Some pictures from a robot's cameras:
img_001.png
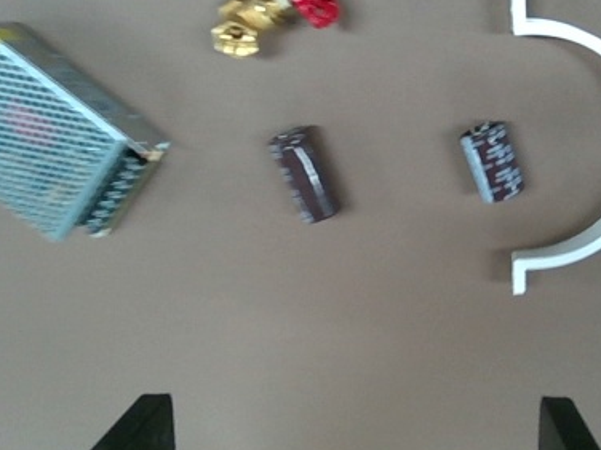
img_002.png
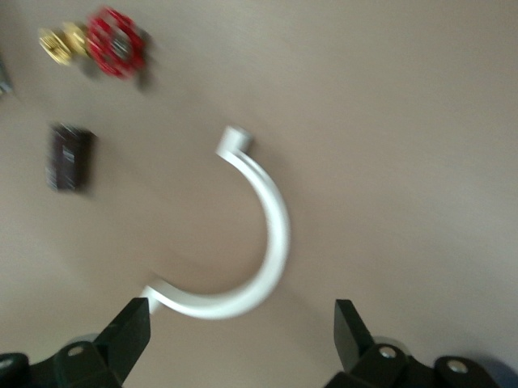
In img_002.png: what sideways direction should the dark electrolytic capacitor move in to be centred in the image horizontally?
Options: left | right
right
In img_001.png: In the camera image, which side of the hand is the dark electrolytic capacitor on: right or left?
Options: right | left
right
